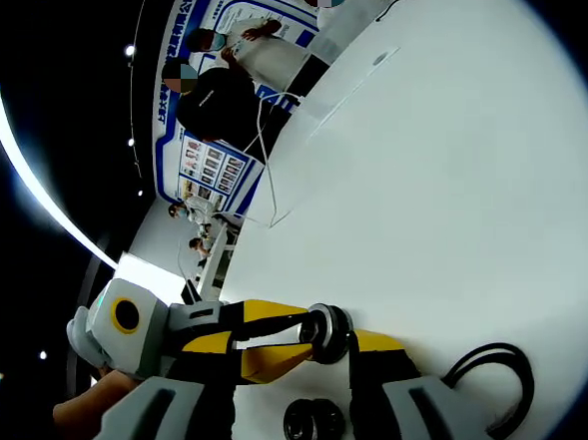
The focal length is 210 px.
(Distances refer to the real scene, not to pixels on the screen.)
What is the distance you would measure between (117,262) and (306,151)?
4.306 m

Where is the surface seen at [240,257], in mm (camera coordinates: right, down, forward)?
(-154, 107, 584)

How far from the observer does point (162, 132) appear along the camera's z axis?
2470 millimetres

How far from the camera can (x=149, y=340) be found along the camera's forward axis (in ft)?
0.353

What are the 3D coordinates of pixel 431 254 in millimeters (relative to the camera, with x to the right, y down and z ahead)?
(74, 18, 95)

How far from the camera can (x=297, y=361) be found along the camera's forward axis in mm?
108

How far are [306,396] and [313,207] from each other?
21.4 centimetres

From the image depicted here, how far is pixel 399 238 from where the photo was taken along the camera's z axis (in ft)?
0.402

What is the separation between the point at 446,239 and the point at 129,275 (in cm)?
438.5

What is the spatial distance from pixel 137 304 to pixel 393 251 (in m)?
0.183

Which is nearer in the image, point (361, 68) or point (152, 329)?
point (152, 329)

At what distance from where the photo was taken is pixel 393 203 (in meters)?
0.142

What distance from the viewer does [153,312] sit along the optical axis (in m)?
0.122

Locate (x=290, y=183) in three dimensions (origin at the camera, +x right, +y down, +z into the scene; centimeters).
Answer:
(-0.8, -7.8, 44.0)

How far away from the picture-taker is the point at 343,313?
125 millimetres

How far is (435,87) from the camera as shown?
0.436ft

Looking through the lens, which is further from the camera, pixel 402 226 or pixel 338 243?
pixel 338 243

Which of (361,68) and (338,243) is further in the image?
(361,68)

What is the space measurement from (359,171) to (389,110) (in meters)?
0.083

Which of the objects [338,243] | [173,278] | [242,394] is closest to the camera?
[338,243]

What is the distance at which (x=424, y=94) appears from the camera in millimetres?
146

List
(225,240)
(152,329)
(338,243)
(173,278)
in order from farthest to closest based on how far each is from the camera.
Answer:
(173,278)
(225,240)
(338,243)
(152,329)

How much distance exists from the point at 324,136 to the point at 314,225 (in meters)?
0.205
